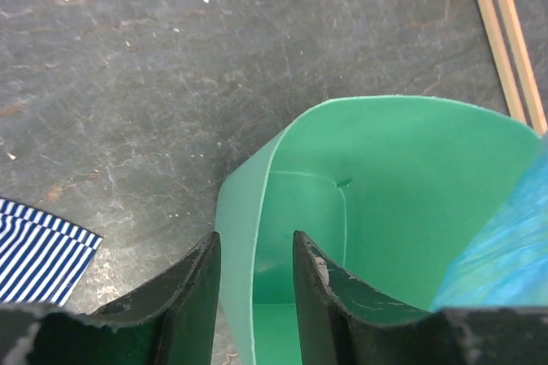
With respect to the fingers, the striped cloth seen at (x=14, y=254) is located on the left.
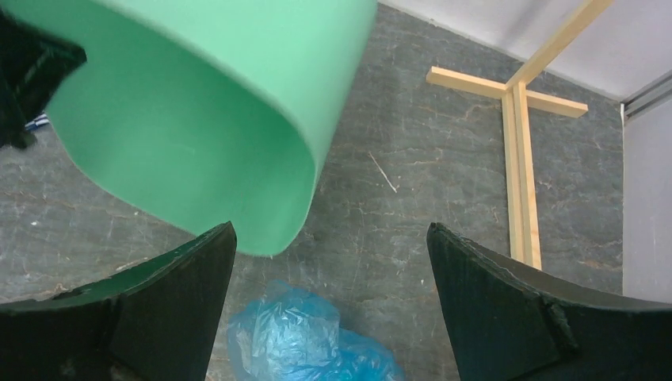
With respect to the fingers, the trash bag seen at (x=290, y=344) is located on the left.
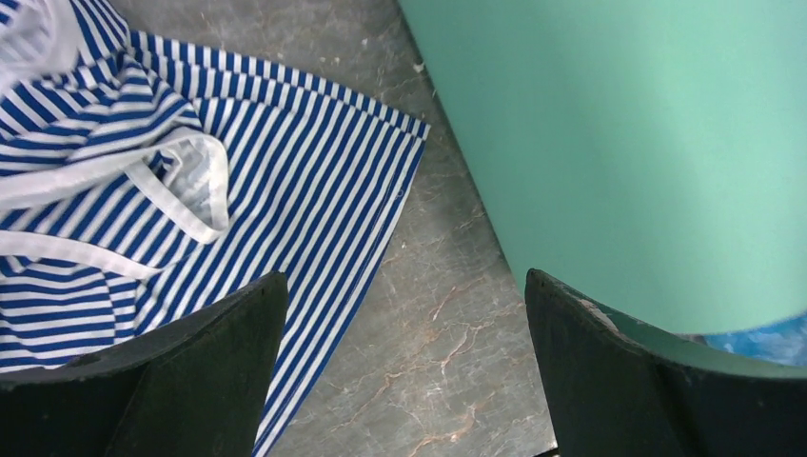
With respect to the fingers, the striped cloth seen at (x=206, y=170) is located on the left.
